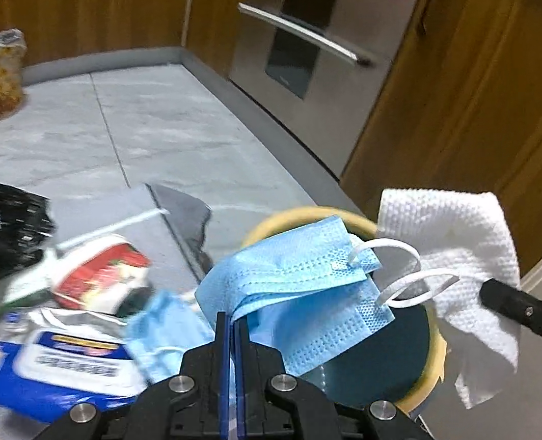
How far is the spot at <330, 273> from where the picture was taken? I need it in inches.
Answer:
Looking through the camera, the spot at <330, 273> is about 4.8in away.
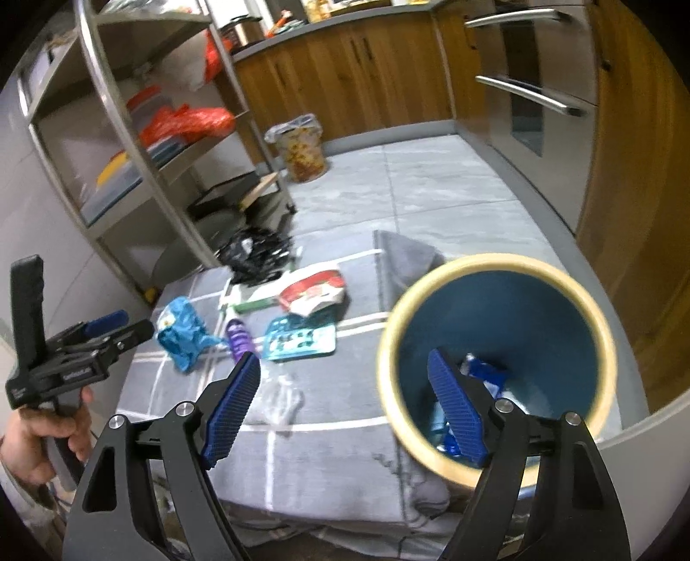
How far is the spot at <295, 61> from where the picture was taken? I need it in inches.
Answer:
Looking through the camera, the spot at <295, 61> is about 38.6in away.
